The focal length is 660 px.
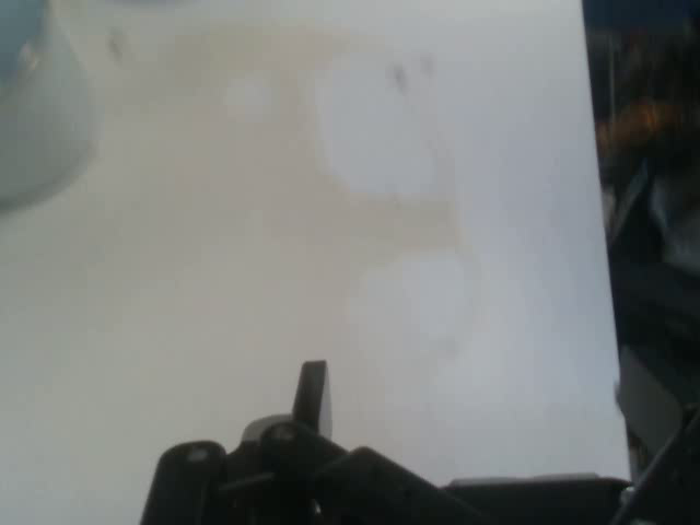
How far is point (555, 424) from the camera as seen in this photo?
350mm

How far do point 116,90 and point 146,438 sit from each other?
0.198 meters

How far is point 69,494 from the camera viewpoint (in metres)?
0.323

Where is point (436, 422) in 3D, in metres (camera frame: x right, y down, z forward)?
(0.044, 0.084, 0.345)

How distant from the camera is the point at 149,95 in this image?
388mm

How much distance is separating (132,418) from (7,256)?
10.9 cm

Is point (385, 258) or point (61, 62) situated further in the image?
point (385, 258)

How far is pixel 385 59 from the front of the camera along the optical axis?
0.422 metres

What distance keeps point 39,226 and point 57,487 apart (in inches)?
5.31

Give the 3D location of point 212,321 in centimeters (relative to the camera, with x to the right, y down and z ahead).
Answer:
(-7.3, 3.1, 35.1)

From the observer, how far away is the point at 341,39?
0.424 meters

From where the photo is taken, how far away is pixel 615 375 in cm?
36.0

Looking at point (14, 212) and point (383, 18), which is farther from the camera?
point (383, 18)

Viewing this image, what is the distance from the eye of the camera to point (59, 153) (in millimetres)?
346

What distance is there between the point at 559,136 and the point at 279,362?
0.219 metres

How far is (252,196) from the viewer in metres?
0.375

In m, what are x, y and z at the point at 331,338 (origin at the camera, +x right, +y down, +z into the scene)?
(-0.010, 0.041, 0.354)

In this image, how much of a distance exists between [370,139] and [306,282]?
101 millimetres

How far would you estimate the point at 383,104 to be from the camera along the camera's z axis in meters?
0.411

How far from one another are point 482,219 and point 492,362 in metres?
0.084

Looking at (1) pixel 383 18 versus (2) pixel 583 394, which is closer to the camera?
(2) pixel 583 394
